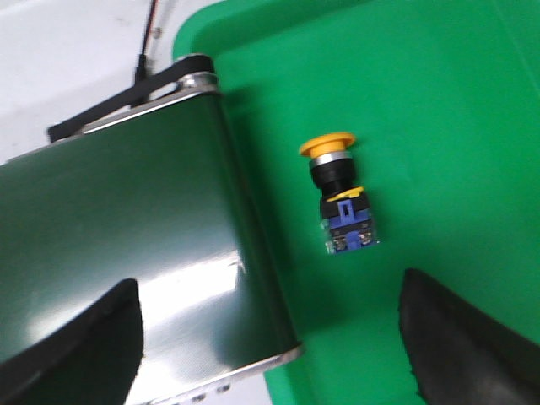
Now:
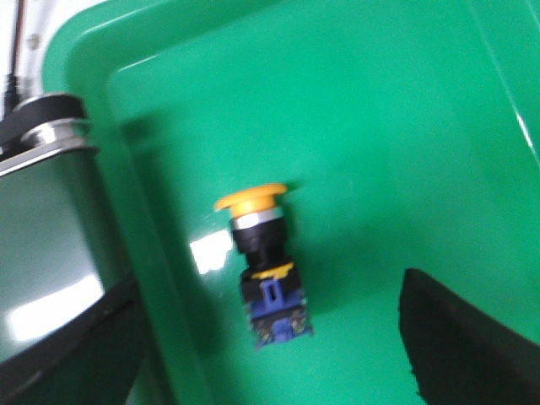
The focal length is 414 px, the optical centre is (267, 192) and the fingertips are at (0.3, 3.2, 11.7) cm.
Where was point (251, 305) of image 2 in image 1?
[328, 221]
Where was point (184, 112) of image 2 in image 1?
[272, 86]
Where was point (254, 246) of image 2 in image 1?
[331, 177]
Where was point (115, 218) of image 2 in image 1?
[233, 147]
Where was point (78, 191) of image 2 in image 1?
[210, 123]
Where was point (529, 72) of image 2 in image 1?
out of view
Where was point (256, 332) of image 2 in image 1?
[332, 241]
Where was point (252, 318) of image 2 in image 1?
[330, 230]
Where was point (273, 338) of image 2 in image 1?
[346, 246]
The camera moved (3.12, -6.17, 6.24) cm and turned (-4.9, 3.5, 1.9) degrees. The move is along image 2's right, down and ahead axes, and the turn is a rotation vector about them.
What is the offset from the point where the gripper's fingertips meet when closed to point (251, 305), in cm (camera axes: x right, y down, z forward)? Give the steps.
Match in image 1: (328, 221)
Lens distortion: small
With the camera's turn undone = (328, 221) rotated by (4.9, -3.5, -1.9) degrees = (303, 184)
Shift in y = 184 − 305 = -121 px
Pixels from centre = 184 − 192 = -8 px
Depth = (focal length × move down − pixels from centre × move ahead) / shift = (414 × (-6.17) − (-8) × 6.24) / (-121) = (-2554.38 − (-49.92)) / (-121) = -2504.46 / (-121) = 20.7 cm
Right of the camera = (x − centre x) × depth / focal length = (251 − 267) × 20.7 / 414 = -0.8 cm
Down from the camera = (y − centre y) × depth / focal length = (305 − 192) × 20.7 / 414 = 5.6 cm
Offset = (right, down, depth) − fingertips = (-0.8, 5.6, 20.7) − (0.3, 3.2, 11.7) = (-1.1, 2.4, 9.0) cm
Would the fingertips close on that exact spot? no
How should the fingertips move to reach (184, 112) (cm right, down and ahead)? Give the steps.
Match in image 1: (272, 86)
Lens distortion: small
With the camera's turn undone = (272, 86) rotated by (4.9, -3.5, -1.9) degrees = (242, 47)
Shift in y = 47 − 112 = -65 px
Pixels from centre = 47 − 192 = -145 px
Depth = (focal length × move down − pixels from centre × move ahead) / shift = (414 × (-6.17) − (-145) × 6.24) / (-65) = (-2554.38 − (-904.8)) / (-65) = -1649.58 / (-65) = 25.4 cm
Right of the camera = (x − centre x) × depth / focal length = (184 − 267) × 25.4 / 414 = -5.1 cm
Down from the camera = (y − centre y) × depth / focal length = (112 − 192) × 25.4 / 414 = -4.9 cm
Offset = (right, down, depth) − fingertips = (-5.1, -4.9, 25.4) − (0.3, 3.2, 11.7) = (-5.4, -8.1, 13.7) cm
Would the fingertips close on that exact spot? no
